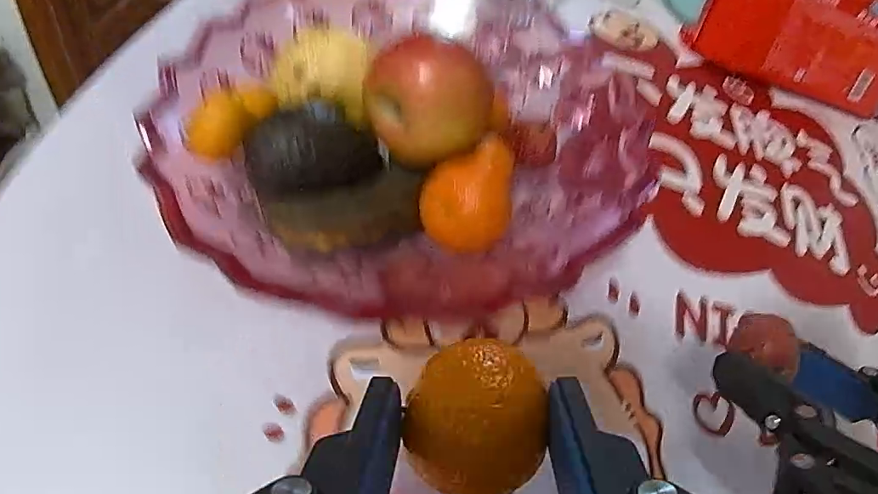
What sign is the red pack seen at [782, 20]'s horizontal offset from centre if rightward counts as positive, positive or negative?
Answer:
positive
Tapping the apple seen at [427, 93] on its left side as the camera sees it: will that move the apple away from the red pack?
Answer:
no
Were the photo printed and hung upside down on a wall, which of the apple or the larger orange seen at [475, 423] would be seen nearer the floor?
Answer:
the apple
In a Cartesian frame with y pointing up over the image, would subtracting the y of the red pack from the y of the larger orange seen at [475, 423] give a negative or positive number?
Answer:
negative
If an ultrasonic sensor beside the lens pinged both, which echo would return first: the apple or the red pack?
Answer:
the apple
